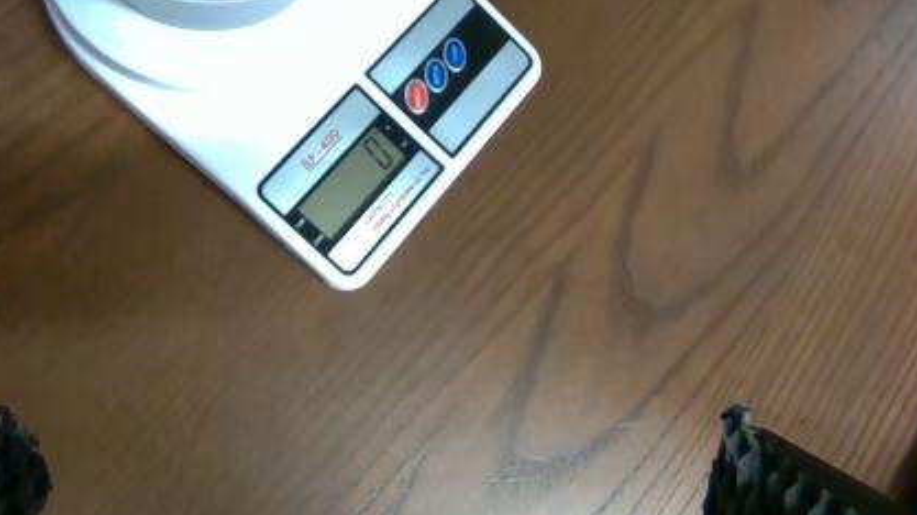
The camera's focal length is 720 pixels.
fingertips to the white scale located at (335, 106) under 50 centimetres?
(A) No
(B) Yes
(B) Yes
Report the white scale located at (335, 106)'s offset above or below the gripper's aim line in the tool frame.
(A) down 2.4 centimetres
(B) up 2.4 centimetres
(A) down 2.4 centimetres
